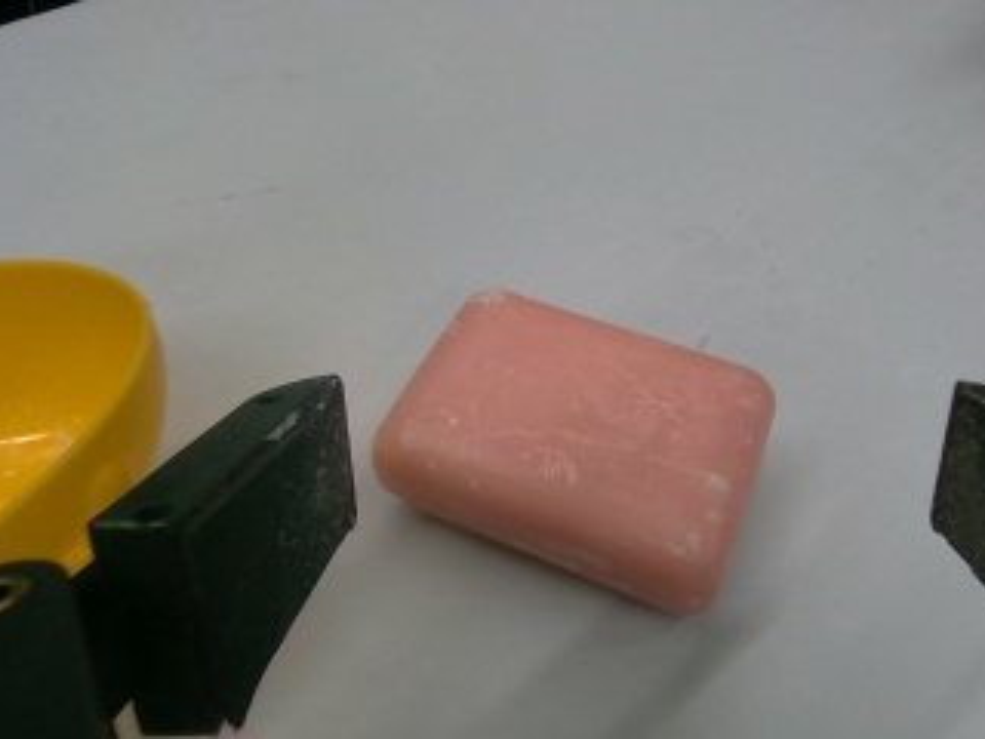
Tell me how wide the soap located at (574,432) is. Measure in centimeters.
5.2 cm
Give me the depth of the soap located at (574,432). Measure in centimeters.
13.5 cm
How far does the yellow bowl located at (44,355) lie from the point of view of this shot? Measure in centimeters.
13.5 cm
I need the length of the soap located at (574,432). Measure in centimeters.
7.5 cm
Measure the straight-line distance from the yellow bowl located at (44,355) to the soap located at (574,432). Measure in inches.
4.3 in
